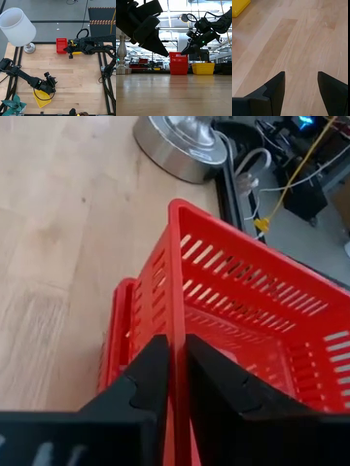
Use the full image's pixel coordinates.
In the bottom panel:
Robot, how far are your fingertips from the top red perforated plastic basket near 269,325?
14.2 centimetres, roughly.
